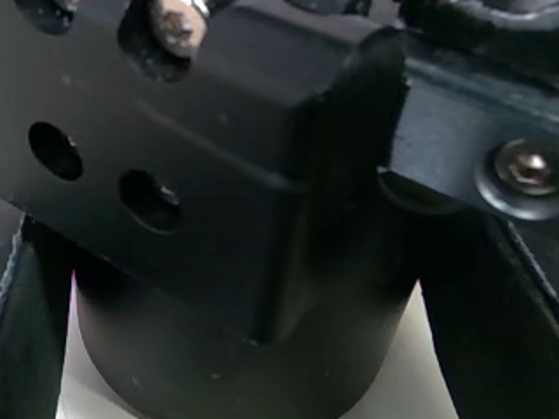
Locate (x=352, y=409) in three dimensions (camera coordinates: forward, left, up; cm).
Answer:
(10.0, -1.0, -2.7)

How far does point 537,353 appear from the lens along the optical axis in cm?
6.8

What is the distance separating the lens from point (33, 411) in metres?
0.07

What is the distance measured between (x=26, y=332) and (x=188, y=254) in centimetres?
2.1

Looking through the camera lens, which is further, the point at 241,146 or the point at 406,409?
the point at 406,409

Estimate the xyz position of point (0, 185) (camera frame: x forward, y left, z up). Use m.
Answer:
(0.062, 0.026, 0.002)

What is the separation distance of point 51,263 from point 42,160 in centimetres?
1.7

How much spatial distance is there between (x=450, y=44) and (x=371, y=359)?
46mm

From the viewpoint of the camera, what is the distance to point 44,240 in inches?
2.73

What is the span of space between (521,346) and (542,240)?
1.1 cm

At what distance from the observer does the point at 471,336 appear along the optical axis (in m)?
0.08

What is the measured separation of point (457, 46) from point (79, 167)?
0.103ft

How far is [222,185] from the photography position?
4.9 cm

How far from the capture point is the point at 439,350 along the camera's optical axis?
85 millimetres

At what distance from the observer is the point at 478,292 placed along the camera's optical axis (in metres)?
0.08

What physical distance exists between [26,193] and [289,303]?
0.084 feet

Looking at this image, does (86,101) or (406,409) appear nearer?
(86,101)

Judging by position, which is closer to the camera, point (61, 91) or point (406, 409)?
point (61, 91)

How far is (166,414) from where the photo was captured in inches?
3.37

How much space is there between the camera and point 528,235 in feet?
0.24

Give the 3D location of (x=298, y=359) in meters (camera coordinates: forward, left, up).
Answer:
(0.076, -0.002, -0.016)
